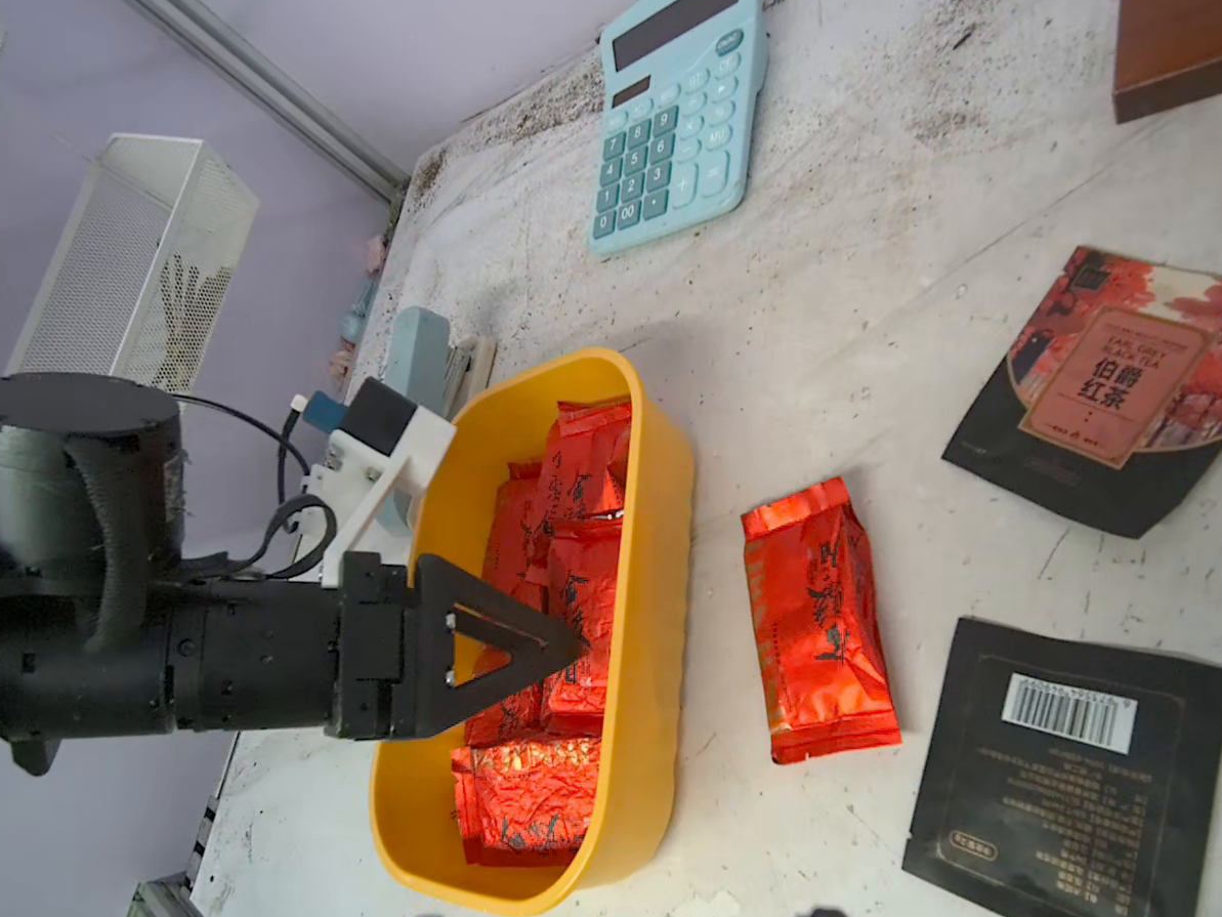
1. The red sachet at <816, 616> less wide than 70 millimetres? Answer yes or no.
Yes.
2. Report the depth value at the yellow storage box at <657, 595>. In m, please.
0.303 metres.
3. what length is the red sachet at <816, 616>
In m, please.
0.105 metres.
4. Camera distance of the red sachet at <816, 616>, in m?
0.281 metres.
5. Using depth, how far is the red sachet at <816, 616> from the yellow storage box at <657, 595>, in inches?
2.7 inches.
